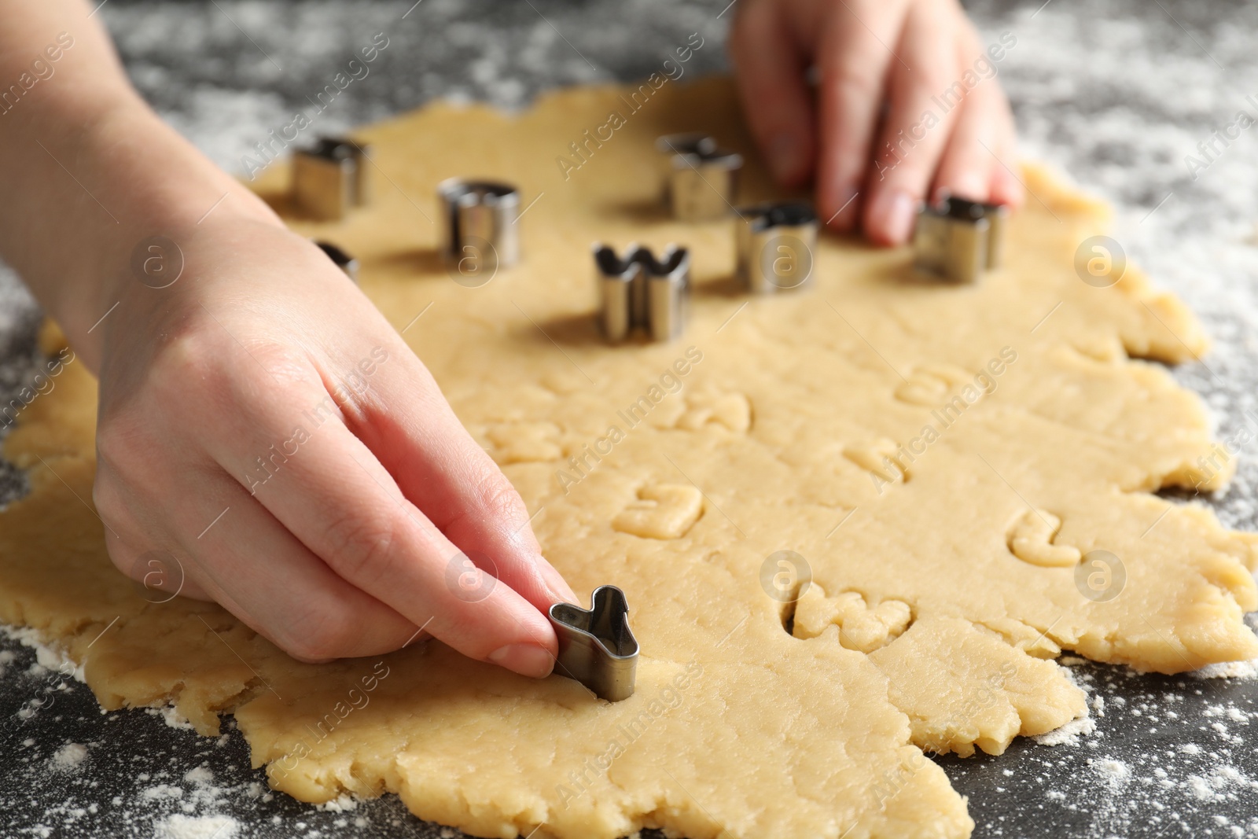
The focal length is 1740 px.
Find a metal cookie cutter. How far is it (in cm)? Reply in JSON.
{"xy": [597, 643], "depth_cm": 34.0}
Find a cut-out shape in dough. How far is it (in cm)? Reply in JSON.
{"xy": [851, 618], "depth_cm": 37.0}
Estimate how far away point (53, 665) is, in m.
0.368
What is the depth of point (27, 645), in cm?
37.3
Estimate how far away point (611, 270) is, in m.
0.465
